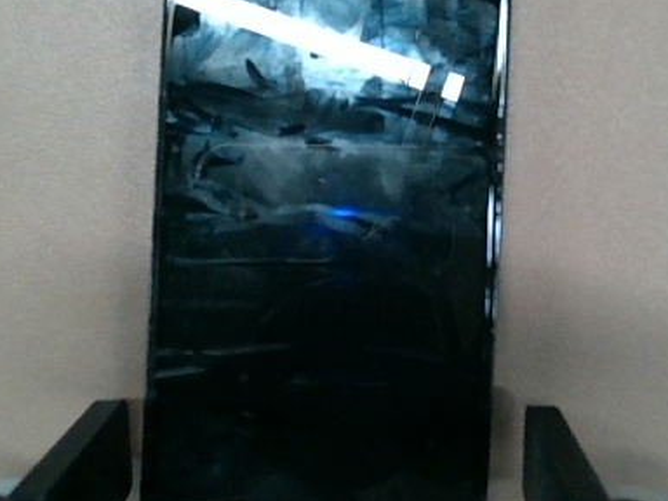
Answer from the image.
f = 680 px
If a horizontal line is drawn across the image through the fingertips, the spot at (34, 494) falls below it.
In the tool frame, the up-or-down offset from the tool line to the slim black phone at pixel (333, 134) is 7.1 centimetres up.
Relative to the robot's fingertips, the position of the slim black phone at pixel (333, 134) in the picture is higher.
